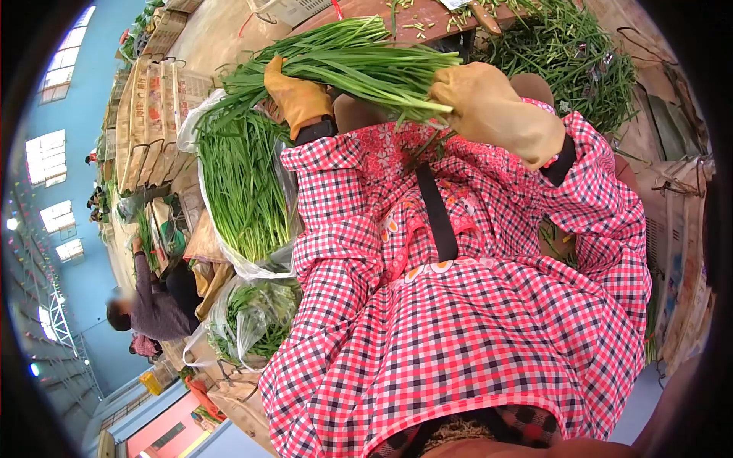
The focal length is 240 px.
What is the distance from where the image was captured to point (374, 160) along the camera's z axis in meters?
0.40

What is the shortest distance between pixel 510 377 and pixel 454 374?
3.9 centimetres

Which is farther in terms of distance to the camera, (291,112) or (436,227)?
(436,227)

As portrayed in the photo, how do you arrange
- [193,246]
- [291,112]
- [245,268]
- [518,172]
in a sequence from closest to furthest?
[291,112]
[518,172]
[245,268]
[193,246]

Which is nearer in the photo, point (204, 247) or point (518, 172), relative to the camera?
point (518, 172)

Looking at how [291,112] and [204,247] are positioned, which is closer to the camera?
[291,112]

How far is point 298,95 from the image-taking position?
25.3 cm

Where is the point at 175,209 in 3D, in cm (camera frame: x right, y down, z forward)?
(-114.8, -15.3, 107.5)

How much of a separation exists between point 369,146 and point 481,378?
0.38 m

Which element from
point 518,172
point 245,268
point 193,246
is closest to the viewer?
point 518,172

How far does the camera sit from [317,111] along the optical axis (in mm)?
259

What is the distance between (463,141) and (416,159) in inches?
4.60

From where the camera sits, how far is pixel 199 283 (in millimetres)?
1023

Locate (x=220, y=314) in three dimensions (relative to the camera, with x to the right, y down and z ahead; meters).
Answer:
(-0.562, 0.307, 0.745)

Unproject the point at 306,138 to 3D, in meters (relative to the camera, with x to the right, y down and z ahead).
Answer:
(-0.076, -0.124, 0.277)

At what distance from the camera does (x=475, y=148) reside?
36.6 cm

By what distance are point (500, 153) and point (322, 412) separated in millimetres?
421

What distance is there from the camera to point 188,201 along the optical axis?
1136mm

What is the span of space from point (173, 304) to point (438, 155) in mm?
1668

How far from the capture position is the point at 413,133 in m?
0.47

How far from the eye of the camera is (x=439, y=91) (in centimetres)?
19.6

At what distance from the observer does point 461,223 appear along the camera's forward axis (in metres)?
0.31

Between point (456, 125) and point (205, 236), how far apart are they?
3.742 feet
